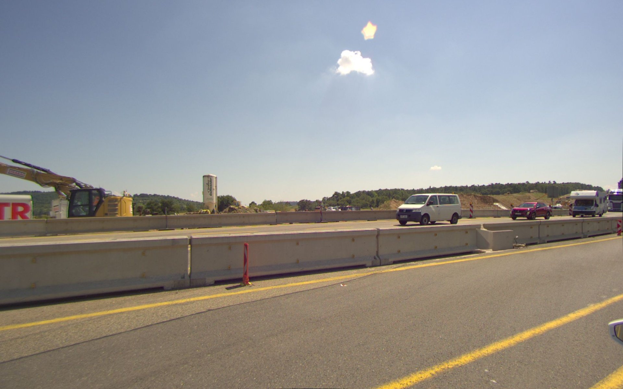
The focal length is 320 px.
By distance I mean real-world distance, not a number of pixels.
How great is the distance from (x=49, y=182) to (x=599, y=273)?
26411mm

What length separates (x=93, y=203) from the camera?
19709mm

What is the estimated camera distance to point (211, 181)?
6006 centimetres

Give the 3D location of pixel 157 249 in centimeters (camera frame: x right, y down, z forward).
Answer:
(-252, 81, 515)

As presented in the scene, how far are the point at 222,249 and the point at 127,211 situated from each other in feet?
61.8

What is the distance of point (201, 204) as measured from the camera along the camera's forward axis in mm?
59928

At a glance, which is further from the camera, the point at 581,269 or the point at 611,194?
the point at 611,194

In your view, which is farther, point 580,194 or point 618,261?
point 580,194

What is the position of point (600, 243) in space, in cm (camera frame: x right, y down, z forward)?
(955, 151, 1064)

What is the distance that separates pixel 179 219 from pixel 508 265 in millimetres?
16660

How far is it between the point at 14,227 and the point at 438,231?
1836 cm

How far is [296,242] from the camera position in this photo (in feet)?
20.8

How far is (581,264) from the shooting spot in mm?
7181

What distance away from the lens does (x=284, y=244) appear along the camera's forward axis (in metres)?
6.22

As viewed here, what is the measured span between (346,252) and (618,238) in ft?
39.1

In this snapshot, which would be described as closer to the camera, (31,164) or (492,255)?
(492,255)

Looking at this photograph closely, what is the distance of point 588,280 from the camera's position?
578 centimetres

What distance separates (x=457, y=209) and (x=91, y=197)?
23401 mm

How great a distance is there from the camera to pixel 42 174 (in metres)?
19.8

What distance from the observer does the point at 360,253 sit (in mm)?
7083

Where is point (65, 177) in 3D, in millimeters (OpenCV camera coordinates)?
(-15766, -1203, 20237)

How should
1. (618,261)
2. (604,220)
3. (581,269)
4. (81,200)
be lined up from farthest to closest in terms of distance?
1. (81,200)
2. (604,220)
3. (618,261)
4. (581,269)

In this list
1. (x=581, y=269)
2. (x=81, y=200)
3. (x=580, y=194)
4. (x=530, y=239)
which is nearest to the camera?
(x=581, y=269)
